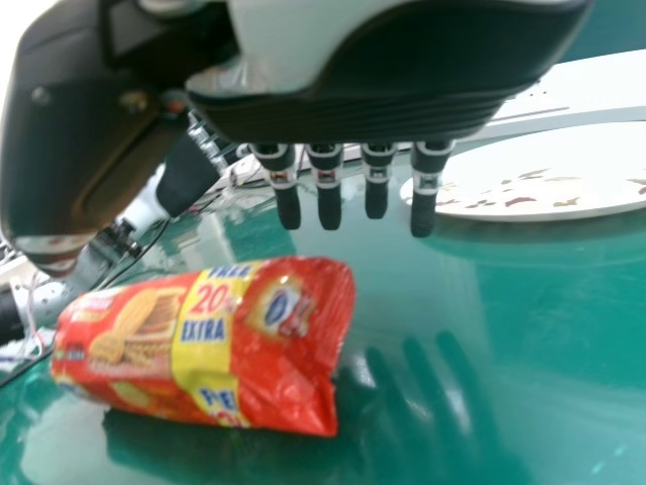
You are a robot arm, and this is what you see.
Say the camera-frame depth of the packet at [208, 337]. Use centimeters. 11.7
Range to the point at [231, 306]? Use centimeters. 12.1
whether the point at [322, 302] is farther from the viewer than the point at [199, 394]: Yes
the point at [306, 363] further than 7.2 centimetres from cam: Yes
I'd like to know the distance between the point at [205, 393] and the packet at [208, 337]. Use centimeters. 1.8
